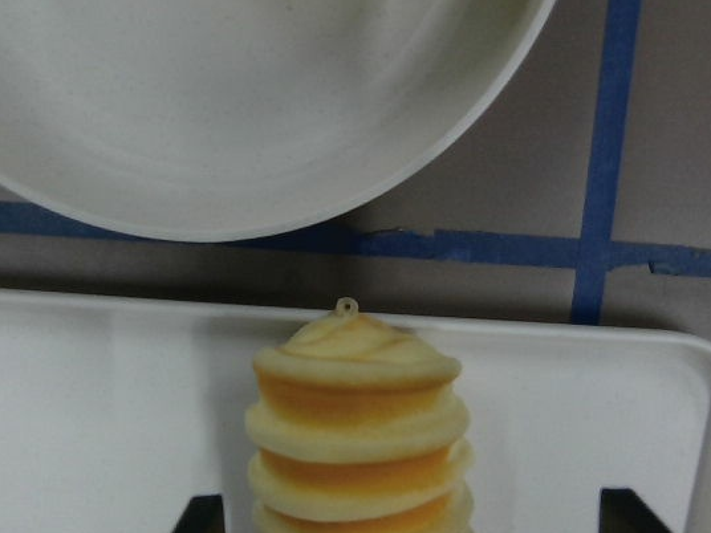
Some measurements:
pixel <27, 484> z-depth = 20.8 centimetres
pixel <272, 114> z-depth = 18.4 centimetres
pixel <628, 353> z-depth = 19.9 centimetres
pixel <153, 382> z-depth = 20.1 centimetres
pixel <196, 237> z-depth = 16.7 centimetres
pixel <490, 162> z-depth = 19.0 centimetres
